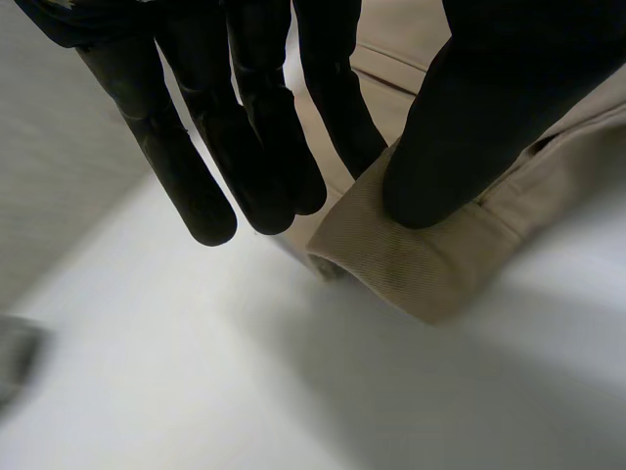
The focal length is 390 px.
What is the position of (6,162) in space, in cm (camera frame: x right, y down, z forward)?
(-47.1, -11.7, 58.2)

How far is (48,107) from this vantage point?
60.3 cm

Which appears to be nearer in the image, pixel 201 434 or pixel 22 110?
pixel 201 434

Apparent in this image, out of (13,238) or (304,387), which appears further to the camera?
(13,238)

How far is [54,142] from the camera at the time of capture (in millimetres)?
613

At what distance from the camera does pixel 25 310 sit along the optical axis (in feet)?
1.99

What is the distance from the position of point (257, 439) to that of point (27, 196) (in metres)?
0.60

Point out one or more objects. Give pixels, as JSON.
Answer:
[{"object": "garment", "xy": [430, 275]}]

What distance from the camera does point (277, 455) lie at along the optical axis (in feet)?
0.67

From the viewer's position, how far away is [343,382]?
22.6 cm

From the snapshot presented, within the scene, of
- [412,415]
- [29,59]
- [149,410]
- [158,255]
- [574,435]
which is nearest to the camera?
[574,435]

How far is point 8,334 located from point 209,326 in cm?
23.8

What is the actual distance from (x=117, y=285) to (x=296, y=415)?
27.3cm

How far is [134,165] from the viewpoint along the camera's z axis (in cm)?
68.5

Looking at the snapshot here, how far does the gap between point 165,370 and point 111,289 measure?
162 millimetres

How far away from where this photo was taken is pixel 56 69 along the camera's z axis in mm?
603

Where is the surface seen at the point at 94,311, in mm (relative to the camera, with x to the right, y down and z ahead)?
(-219, 73, 381)

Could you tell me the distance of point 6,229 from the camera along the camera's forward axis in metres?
0.59
